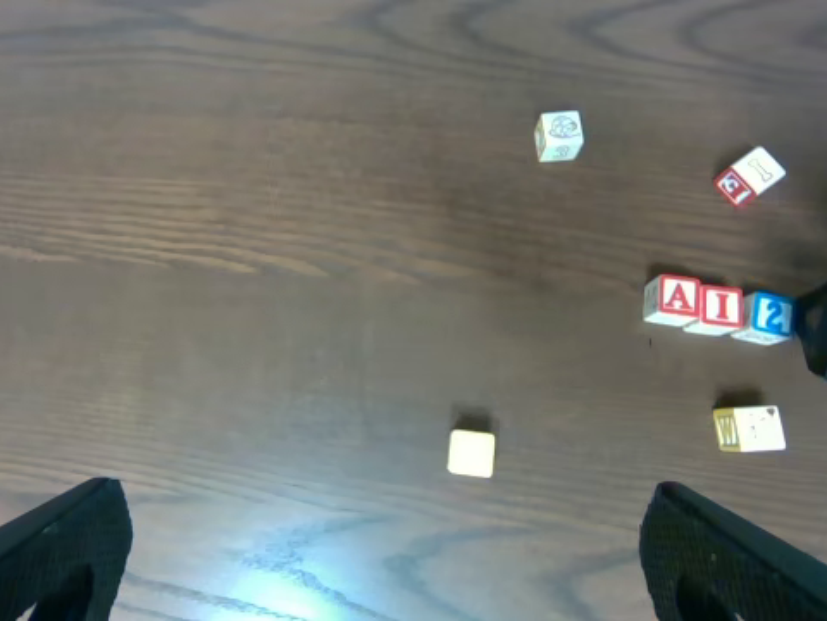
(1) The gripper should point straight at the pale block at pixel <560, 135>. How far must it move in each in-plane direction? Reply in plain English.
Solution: About 14.3cm to the right and 0.2cm up.
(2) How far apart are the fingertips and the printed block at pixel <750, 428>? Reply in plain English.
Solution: 39.0cm.
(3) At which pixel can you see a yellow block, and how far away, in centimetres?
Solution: <471, 452>, 39.3cm
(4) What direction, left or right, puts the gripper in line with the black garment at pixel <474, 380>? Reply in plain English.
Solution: No black garment in view, so I can't say.
